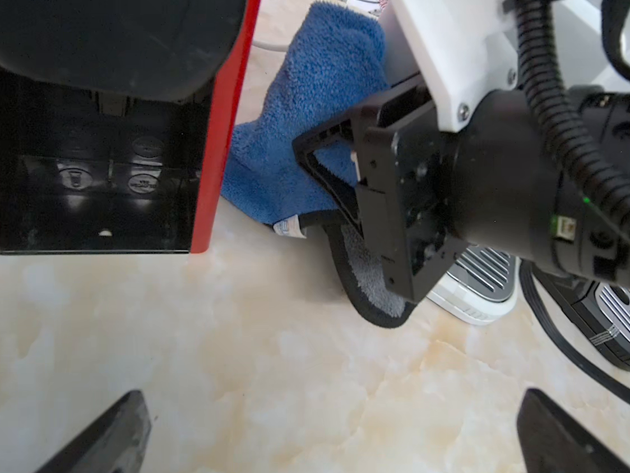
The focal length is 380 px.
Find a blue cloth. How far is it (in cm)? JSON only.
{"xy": [331, 70], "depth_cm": 17.4}
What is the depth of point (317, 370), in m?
0.217
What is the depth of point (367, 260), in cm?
19.3
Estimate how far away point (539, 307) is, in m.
0.335
